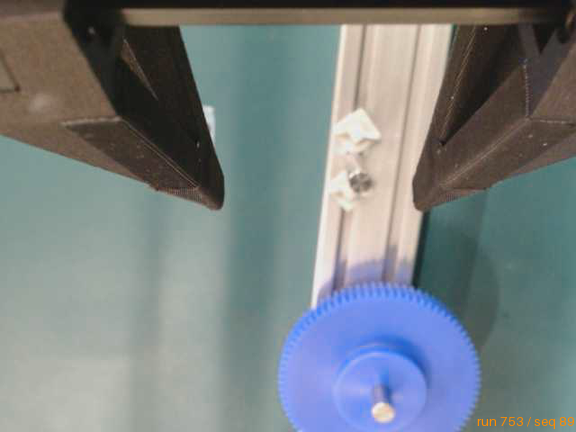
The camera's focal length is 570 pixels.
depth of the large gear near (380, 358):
0.322 m.
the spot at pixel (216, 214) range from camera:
0.375 m.
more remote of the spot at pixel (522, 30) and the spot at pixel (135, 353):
The spot at pixel (135, 353).
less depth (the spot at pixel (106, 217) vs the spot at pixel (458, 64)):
The spot at pixel (458, 64).
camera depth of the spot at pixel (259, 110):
0.348 m.
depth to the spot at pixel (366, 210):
0.338 m.
